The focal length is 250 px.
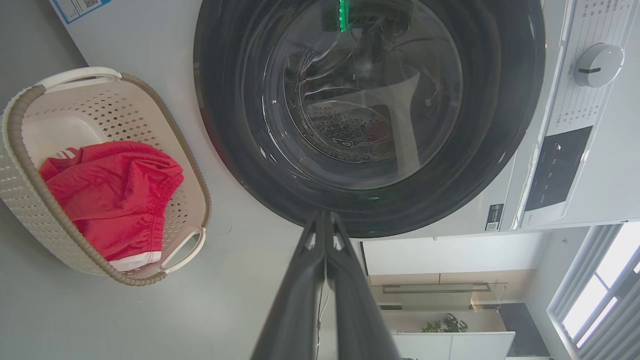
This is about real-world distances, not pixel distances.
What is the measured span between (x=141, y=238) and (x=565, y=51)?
1.911 feet

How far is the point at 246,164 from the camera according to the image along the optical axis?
388 millimetres

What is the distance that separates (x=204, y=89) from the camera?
33.0 cm

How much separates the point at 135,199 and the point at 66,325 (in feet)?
0.69

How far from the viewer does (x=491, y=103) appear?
29.9 centimetres

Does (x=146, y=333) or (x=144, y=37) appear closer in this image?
(x=144, y=37)

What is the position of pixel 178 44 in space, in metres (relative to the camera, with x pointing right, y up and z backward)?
(-0.199, 0.209, -0.332)

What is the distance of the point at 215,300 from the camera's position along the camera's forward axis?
0.65m

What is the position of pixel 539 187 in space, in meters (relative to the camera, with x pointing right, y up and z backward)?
(0.343, 0.010, -0.375)

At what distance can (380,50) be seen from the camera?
1.143 ft

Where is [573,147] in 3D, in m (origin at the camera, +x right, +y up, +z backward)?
(0.363, 0.067, -0.337)

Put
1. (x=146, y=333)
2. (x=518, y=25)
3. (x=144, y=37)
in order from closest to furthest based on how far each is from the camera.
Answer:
(x=518, y=25)
(x=144, y=37)
(x=146, y=333)

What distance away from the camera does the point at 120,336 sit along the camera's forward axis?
1.297 feet

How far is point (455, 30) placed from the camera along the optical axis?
11.59 inches

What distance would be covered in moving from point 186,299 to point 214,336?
5.84 inches

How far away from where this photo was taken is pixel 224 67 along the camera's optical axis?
1.041ft

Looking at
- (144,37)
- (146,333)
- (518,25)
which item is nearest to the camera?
(518,25)

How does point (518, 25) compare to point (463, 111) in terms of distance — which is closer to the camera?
point (518, 25)

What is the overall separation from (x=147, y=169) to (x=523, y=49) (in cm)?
48.3

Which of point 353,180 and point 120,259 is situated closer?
point 120,259

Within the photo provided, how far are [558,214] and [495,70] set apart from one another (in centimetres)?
29.7

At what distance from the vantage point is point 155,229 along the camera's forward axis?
0.35 meters

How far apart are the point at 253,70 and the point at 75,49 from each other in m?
0.30
